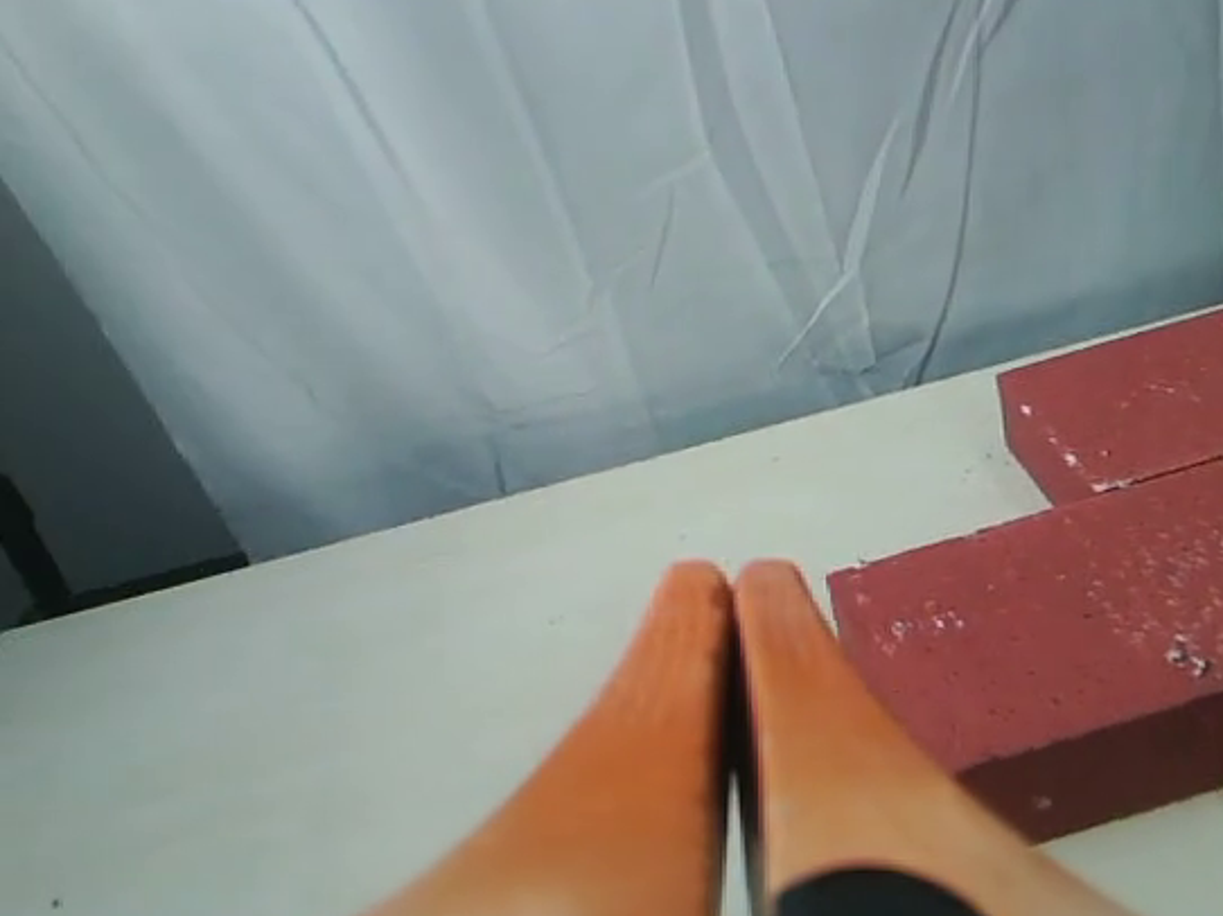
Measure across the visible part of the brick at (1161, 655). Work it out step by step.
True size ≈ 12.8 cm
Edge pixels: (1115, 495), (1201, 790)
Size in pixels = √((1201 - 1115)² + (790 - 495)²) = 307 px
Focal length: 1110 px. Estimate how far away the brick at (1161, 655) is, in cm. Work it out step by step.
Depth = focal length · true size / size in pixels = 1110 · 12.8 / 307 = 46.3 cm
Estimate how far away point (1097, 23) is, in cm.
66.1
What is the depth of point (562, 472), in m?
0.76
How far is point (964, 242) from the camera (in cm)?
72.1
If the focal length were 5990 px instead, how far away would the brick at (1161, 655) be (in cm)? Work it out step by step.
Depth = focal length · true size / size in pixels = 5990 · 12.8 / 307 = 249.7 cm
